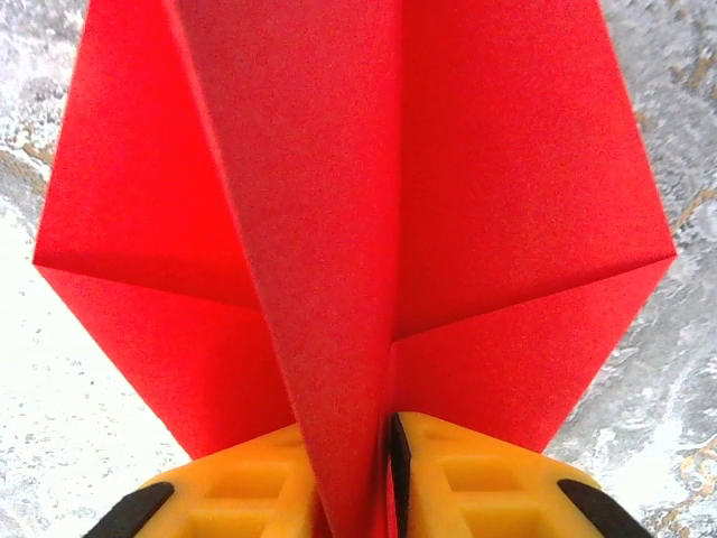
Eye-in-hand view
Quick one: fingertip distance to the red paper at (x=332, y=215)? roughly 5.9 centimetres
